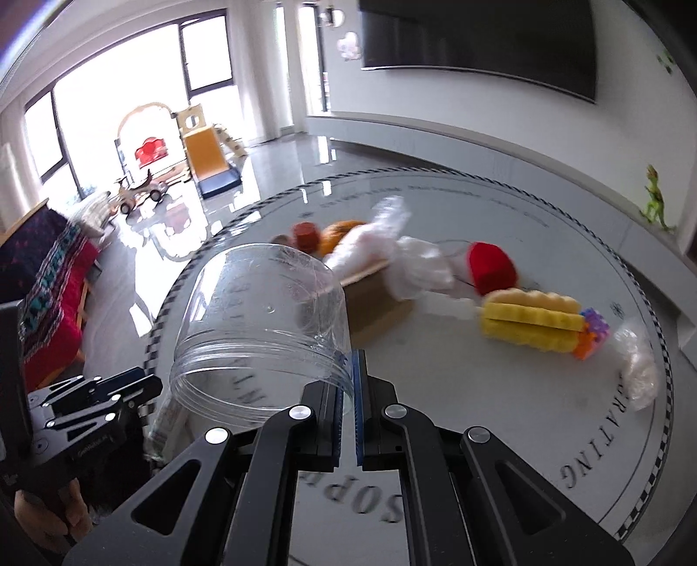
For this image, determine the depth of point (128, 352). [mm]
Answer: Roughly 745 millimetres
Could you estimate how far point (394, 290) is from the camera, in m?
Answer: Roughly 0.278 metres
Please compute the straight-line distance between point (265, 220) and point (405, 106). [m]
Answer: Roughly 1.780 metres
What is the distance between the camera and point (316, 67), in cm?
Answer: Roughly 245.8 centimetres
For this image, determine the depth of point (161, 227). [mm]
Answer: Roughly 1507 millimetres
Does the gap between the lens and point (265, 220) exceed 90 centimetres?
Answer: No
